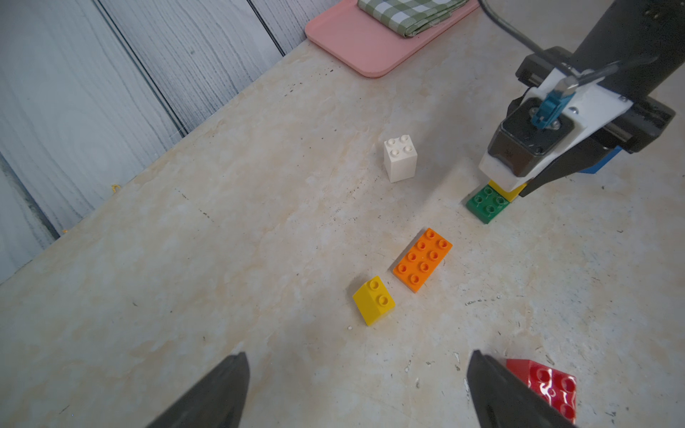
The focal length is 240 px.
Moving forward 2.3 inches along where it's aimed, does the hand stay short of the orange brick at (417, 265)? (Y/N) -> Y.
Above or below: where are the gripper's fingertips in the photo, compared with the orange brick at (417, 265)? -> Below.
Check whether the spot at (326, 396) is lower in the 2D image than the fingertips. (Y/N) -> Y.
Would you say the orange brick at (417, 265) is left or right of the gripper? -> Right.
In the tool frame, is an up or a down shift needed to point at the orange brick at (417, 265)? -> Down.
